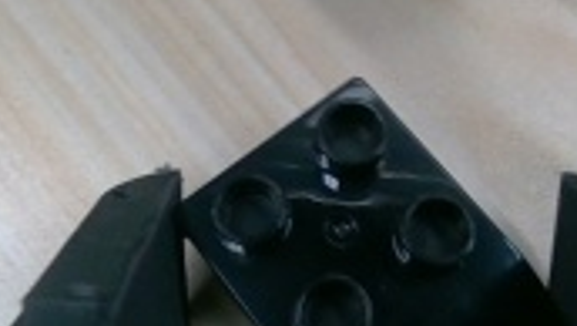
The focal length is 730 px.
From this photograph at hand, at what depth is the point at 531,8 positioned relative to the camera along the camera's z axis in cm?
12.6

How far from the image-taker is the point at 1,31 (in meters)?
0.127

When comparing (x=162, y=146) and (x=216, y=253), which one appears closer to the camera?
(x=216, y=253)

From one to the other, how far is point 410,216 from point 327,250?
0.010 meters

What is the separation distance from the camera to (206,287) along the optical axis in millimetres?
94

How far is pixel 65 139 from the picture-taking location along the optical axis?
120mm

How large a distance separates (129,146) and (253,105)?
0.070 ft

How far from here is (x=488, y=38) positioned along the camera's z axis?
12.4 cm

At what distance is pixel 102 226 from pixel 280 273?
0.067 feet

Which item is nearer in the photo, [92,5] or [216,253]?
[216,253]

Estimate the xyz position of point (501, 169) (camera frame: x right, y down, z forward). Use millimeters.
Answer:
(34, 1, 116)

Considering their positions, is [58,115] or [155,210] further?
[58,115]

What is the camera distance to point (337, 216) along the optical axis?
3.37 inches

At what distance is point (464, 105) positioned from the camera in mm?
120

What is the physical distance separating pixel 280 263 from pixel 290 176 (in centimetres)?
1.1

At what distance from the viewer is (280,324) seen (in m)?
0.080

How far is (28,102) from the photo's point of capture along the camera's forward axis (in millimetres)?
123

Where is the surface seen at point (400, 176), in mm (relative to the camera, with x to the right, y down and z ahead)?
(14, 2, 88)

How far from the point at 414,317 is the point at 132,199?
35 millimetres

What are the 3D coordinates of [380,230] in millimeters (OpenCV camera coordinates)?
(11, 8, 85)
